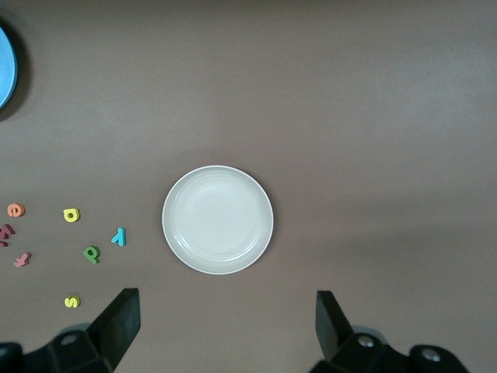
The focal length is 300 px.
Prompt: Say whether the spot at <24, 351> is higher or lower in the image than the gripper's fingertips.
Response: The spot at <24, 351> is lower in the image.

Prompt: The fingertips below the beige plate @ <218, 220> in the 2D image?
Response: Yes.

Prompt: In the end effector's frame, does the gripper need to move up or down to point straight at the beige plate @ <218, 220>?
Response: Shift down.

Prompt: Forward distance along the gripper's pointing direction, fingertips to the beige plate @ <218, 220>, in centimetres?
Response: Close to 39 centimetres.

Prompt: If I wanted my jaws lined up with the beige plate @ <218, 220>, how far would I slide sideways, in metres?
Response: My estimate is 0.04 metres left.

